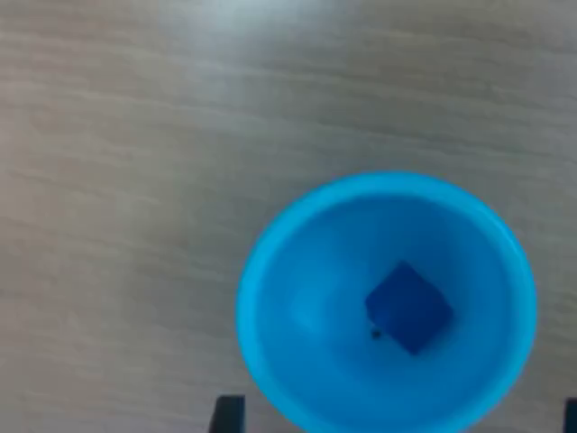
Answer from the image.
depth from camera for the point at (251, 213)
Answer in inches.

10.1in

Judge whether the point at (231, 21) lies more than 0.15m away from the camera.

yes

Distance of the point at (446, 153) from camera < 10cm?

no

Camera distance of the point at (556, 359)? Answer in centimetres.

26.3cm

